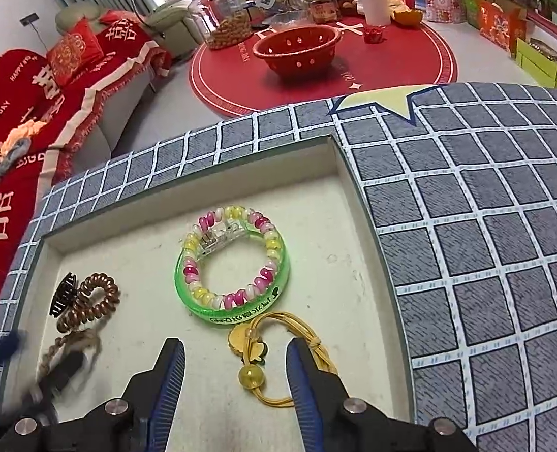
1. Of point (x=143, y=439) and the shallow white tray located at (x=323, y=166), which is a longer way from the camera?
shallow white tray located at (x=323, y=166)
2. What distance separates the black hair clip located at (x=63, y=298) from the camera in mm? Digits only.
208
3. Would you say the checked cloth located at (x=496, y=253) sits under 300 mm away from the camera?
Yes.
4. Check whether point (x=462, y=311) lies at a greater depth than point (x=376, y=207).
No.
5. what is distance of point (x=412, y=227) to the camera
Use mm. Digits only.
191
